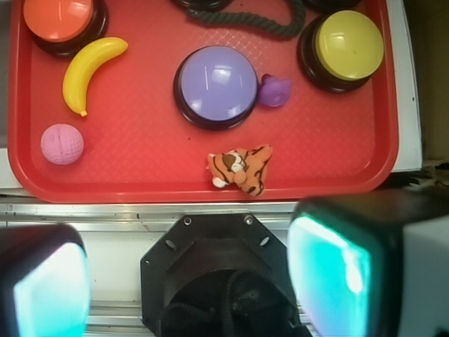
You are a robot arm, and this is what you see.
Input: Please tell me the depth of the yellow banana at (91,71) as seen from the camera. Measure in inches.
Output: 11.0
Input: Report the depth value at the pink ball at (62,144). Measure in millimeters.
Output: 254
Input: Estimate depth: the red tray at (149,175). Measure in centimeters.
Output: 29.2
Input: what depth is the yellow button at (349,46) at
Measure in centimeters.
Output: 27.5
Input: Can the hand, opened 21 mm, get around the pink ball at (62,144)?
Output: no
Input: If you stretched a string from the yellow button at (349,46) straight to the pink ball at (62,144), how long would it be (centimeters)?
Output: 30.3
